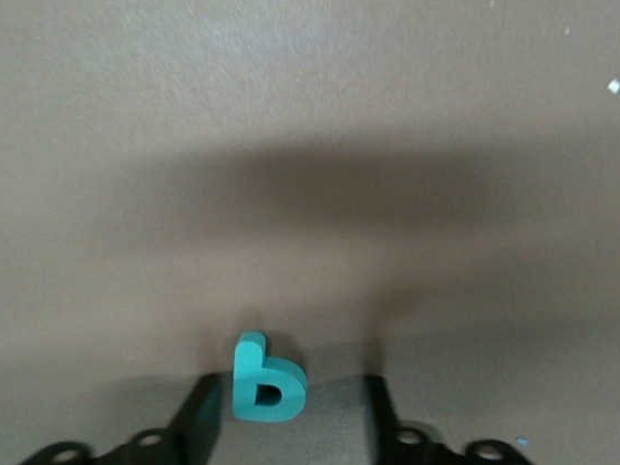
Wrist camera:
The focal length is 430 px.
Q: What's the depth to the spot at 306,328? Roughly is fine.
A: About 15 cm.
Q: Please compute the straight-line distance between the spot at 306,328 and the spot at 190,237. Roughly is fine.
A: About 5 cm.
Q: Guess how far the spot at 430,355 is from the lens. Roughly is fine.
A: About 15 cm.
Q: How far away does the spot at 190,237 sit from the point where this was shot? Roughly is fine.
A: About 14 cm.
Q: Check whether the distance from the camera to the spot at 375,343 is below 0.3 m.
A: Yep.
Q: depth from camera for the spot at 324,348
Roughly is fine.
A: About 15 cm.
